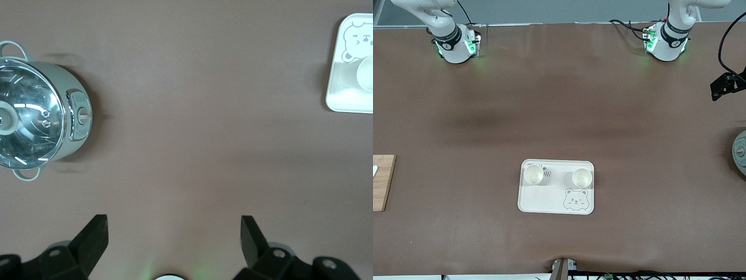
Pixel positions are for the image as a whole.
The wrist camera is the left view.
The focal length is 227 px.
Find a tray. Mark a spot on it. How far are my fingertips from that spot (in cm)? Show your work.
Where the fingertips would meet: at (174, 227), depth ≈ 16.4 cm
Tray: at (338, 98), depth ≈ 55.4 cm
Ahead = object depth - fingertip depth = 55.4 - 16.4 = 39.0 cm
Right of the fingertips ≈ 38.1 cm
Down from the fingertips ≈ -17.0 cm
Total distance = sqrt(ahead^2 + right^2 + down^2) = sqrt(39.0^2 + 38.1^2 + (-17.0)^2) = 57.1 cm
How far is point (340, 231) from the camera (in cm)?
63.3
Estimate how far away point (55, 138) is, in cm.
52.9
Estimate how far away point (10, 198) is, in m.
0.686
